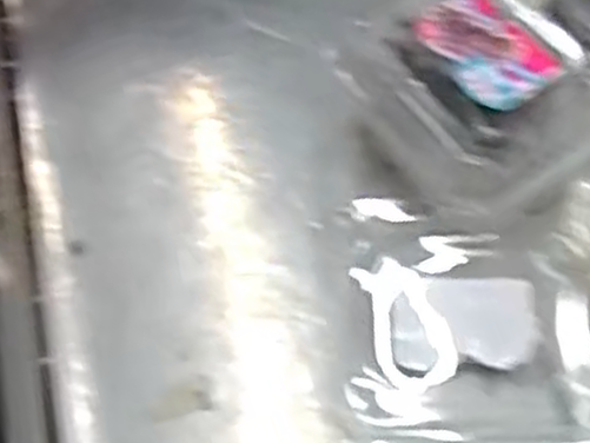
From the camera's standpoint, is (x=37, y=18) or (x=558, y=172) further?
(x=37, y=18)

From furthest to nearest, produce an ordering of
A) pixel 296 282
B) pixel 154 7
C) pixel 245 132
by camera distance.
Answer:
pixel 154 7
pixel 245 132
pixel 296 282

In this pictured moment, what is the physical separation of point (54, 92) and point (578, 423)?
482 mm

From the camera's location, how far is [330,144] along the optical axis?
735 mm

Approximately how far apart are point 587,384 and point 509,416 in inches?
2.24

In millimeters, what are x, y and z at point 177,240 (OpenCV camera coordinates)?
(-83, 14, 672)

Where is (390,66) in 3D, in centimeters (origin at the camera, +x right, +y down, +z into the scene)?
(6.8, -11.0, 66.9)

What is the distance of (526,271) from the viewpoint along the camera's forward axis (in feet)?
2.005

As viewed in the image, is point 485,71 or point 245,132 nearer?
point 485,71

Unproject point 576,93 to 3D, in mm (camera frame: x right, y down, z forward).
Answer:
(184, -84, 610)

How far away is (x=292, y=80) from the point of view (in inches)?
29.97

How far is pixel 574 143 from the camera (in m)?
0.609

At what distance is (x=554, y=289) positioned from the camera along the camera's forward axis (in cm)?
60.0

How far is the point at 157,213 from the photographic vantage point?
0.686 m

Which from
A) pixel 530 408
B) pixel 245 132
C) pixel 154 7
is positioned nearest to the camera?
pixel 530 408

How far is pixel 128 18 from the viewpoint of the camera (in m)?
0.832

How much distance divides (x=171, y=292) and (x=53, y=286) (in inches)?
3.23

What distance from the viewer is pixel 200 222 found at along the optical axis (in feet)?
2.231

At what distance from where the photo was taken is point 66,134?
2.430 ft

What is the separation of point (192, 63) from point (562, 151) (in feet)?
1.093

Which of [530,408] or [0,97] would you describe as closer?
[530,408]

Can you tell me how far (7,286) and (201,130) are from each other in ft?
0.625

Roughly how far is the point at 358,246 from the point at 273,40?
0.820ft
